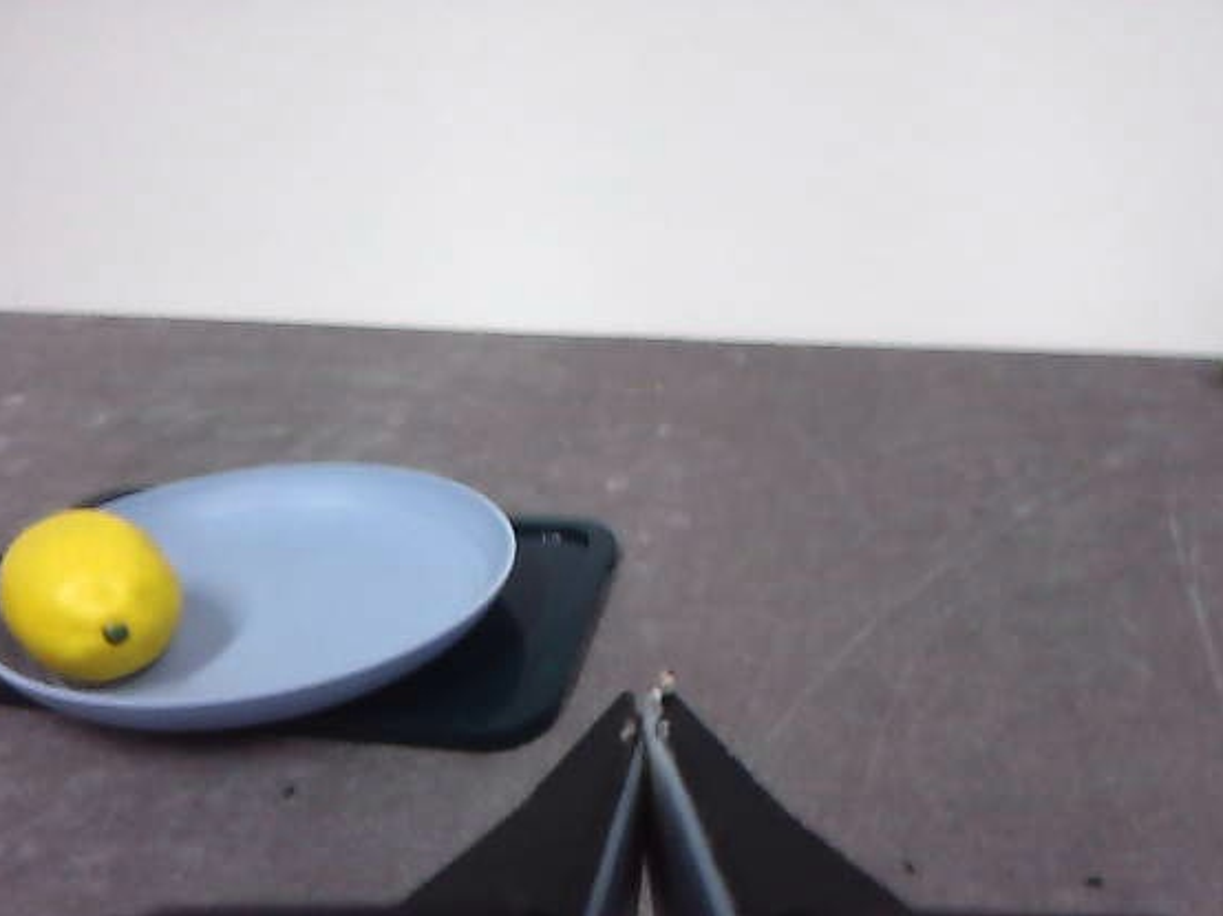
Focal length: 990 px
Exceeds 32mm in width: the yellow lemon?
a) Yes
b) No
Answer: a
